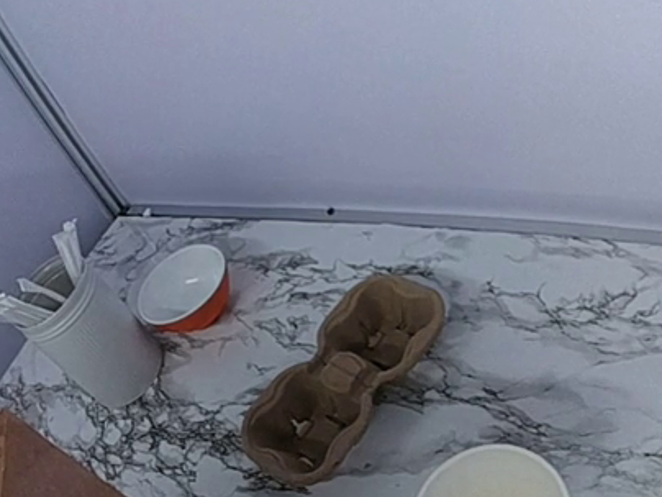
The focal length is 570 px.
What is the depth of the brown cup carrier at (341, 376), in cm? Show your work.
True span ≈ 21.2 cm
Endpoints: (267, 471), (415, 283)
Span in pixels = √((415 − 267)² + (471 − 283)²) = 239 px
Distance = focal length × true span ÷ span in pixels = 570 × 21.2 ÷ 239 = 50.6 cm
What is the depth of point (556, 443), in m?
0.42
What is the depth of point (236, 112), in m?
0.66
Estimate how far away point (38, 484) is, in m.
0.19
